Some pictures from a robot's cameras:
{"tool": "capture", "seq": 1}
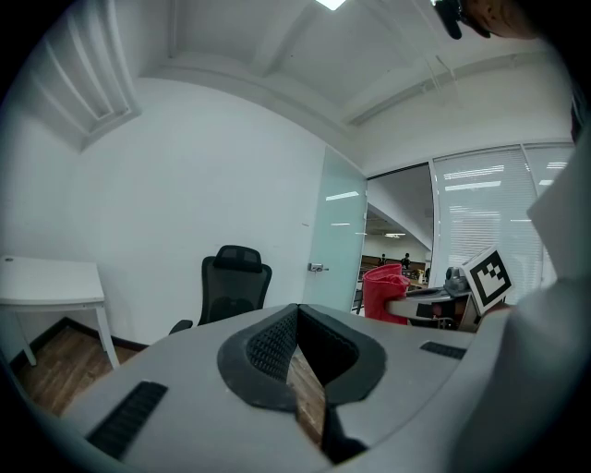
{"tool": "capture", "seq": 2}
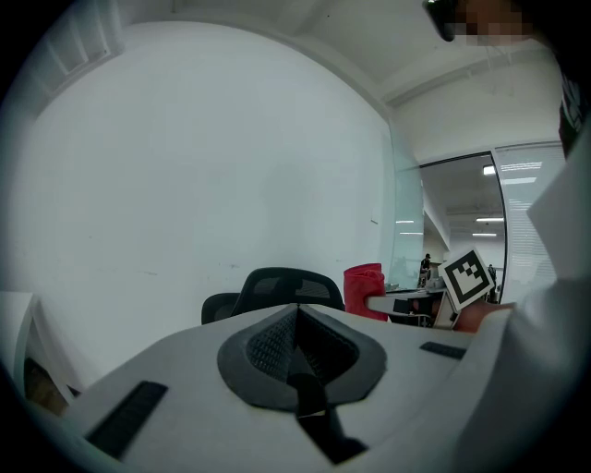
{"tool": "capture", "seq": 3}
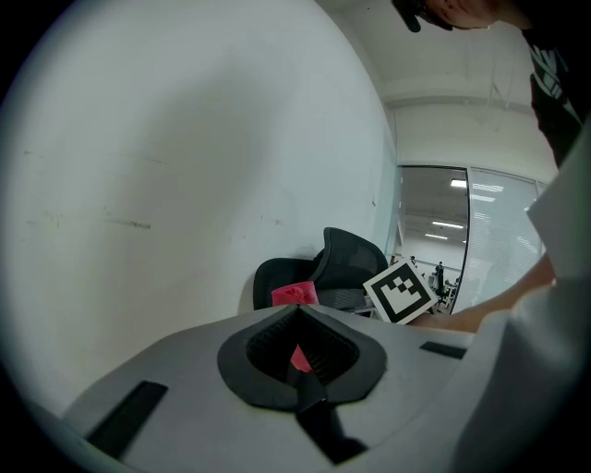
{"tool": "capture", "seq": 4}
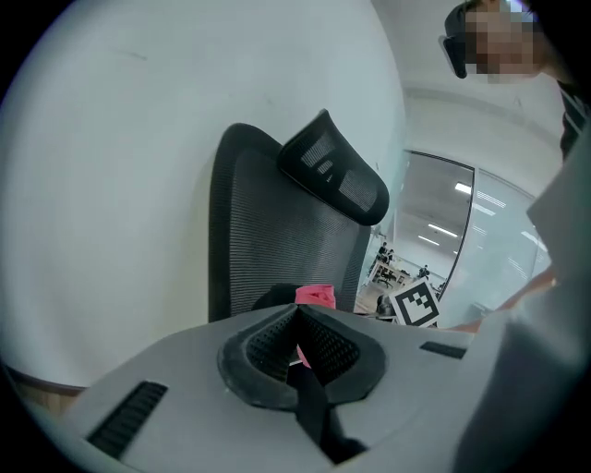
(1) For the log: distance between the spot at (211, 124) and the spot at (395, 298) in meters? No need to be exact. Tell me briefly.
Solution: Approximately 0.4m.
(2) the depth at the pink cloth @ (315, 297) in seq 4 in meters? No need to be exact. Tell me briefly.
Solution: Depth: 0.2m.
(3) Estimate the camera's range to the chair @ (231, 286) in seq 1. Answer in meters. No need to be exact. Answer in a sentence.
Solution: I'd estimate 0.9m.
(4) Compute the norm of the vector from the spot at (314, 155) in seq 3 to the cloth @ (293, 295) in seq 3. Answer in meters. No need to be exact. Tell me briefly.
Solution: Just about 0.4m.
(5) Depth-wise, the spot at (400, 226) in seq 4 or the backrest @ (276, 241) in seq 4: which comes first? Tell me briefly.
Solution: The backrest @ (276, 241) in seq 4, I think.
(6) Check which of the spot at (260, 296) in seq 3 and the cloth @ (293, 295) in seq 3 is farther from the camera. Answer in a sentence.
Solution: It would be the spot at (260, 296) in seq 3.
